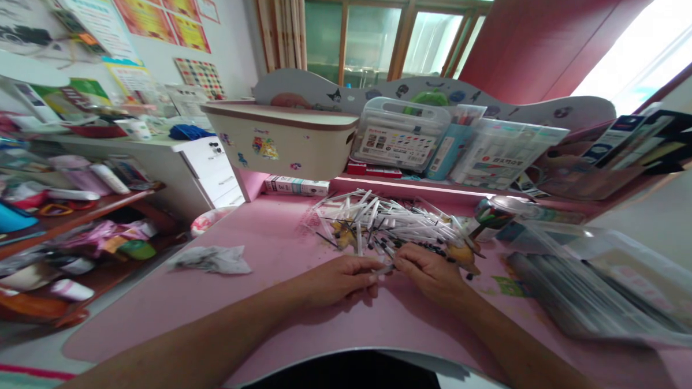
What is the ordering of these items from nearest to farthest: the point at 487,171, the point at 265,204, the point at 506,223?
1. the point at 487,171
2. the point at 506,223
3. the point at 265,204

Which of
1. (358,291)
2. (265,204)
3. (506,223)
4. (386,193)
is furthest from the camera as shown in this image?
(386,193)

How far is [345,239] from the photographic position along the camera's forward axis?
15.27 inches

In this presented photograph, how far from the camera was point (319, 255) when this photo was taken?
34.9cm

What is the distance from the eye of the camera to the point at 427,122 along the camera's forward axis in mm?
317

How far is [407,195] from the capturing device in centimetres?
53.5

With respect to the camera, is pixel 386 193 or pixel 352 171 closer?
pixel 352 171

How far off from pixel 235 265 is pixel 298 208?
0.204 metres

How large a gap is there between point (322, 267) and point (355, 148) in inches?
11.36

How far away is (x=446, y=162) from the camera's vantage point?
35.4 cm

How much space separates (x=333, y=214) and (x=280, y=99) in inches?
14.51

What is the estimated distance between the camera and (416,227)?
16.04 inches

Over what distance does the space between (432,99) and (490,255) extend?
17.43 inches

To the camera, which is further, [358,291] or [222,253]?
[222,253]

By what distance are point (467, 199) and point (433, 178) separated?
1.143 ft

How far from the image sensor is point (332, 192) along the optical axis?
0.555 meters

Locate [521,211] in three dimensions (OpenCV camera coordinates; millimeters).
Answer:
(350, 45, 344)

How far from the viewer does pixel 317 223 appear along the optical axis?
0.429 meters

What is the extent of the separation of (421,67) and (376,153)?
11.211ft

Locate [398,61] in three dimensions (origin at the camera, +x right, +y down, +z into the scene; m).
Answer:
(0.542, -1.830, 1.715)

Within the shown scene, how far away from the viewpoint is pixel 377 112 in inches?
12.43

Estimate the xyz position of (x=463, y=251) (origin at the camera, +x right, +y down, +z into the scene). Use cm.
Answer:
(25.0, 16.0, 37.8)

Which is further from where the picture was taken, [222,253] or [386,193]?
[386,193]
